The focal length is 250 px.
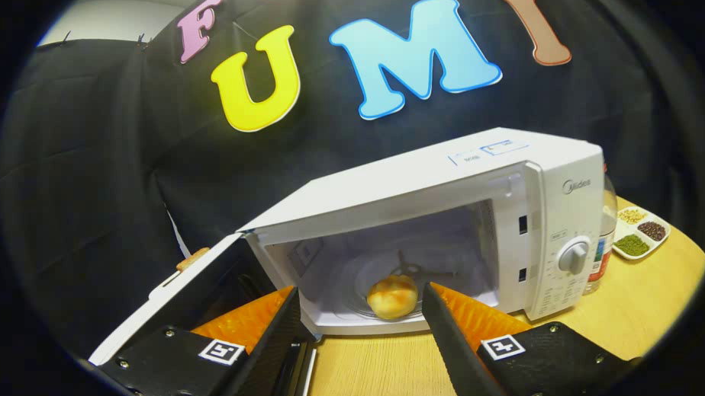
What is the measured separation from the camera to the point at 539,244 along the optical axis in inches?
6.88

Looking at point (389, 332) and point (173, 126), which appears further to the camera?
point (173, 126)

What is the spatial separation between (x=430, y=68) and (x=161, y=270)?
1.112 metres

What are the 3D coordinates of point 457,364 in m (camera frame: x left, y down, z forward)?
(-0.043, 0.081, 0.075)

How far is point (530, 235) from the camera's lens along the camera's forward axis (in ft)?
0.603

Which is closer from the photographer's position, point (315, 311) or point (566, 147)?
point (566, 147)

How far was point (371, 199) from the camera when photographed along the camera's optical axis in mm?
192

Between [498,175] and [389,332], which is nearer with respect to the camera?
[498,175]

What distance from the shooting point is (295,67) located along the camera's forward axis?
0.562 meters

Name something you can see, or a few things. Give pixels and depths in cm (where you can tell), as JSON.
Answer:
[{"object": "white divided dish", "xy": [640, 234]}, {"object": "white round dial", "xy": [574, 256]}, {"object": "light wooden tabletop", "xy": [385, 387]}, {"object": "clear glass turntable", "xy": [359, 292]}, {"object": "white box-shaped microwave oven", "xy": [476, 213]}, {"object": "round golden-brown bread roll", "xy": [393, 296], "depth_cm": 27.4}]

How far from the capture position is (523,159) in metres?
0.165

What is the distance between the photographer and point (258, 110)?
2.039ft

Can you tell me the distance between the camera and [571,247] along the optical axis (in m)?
0.155

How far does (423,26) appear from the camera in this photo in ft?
1.412

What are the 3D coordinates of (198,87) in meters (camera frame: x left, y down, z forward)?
(0.523, -0.422, 0.645)

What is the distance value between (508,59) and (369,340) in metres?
0.684

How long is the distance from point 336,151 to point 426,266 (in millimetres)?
387

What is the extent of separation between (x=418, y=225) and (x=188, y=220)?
2.605 ft
